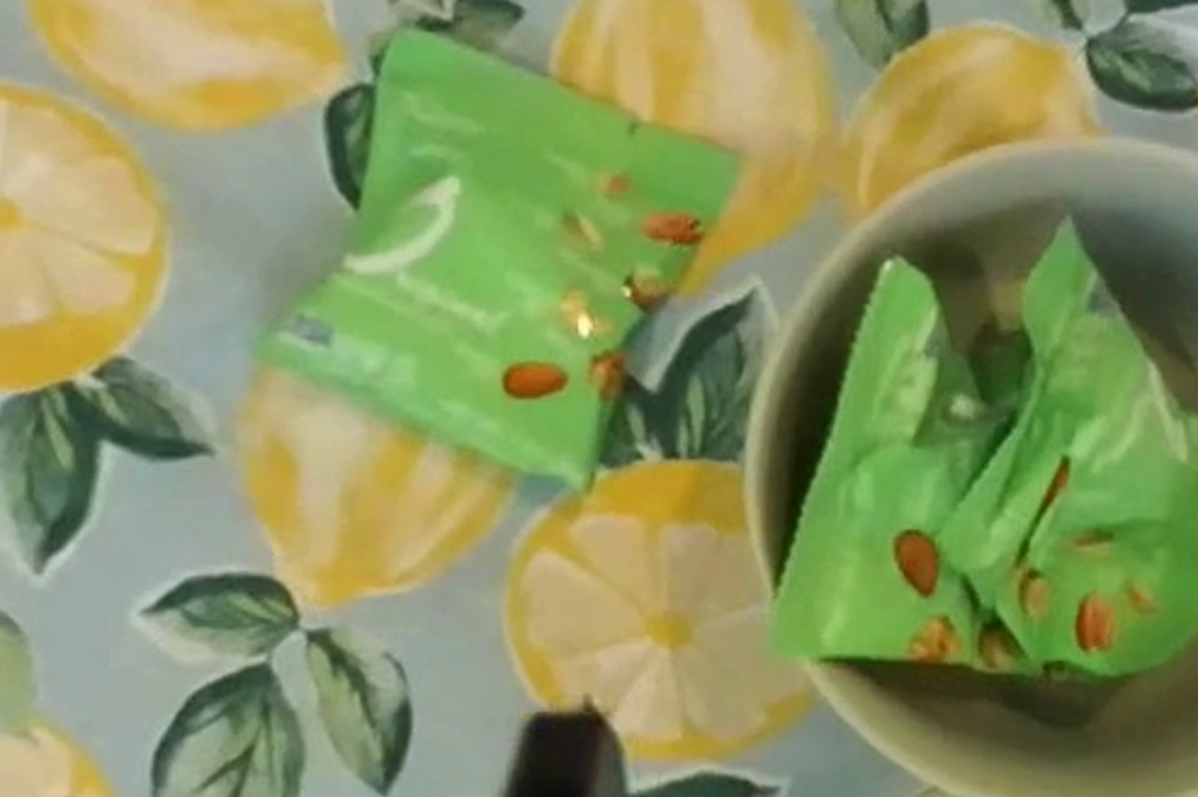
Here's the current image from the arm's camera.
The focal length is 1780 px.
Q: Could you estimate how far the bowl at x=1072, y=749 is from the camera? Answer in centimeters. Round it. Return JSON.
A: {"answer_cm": 41}
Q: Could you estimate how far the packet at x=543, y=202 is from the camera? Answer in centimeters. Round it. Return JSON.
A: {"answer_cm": 42}
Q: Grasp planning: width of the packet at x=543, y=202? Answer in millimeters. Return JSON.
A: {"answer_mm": 71}
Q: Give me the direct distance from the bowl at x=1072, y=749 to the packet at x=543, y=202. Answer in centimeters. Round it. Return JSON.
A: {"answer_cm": 18}
